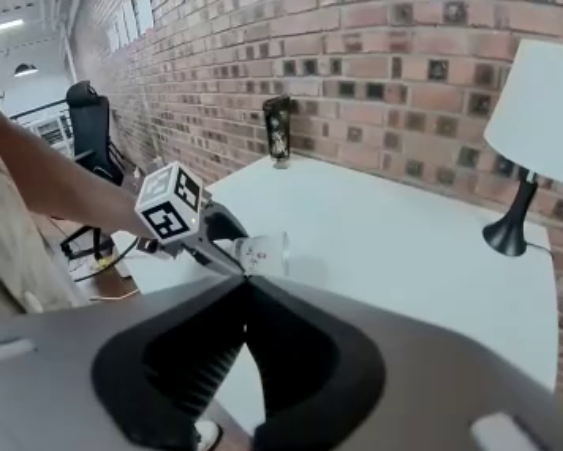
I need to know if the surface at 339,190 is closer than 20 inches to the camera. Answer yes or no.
no
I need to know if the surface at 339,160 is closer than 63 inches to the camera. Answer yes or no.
yes
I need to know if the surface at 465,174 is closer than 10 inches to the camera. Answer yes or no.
no
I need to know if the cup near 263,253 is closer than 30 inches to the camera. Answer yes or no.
yes
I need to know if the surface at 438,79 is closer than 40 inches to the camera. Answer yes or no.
yes
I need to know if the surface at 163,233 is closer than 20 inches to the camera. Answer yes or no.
yes
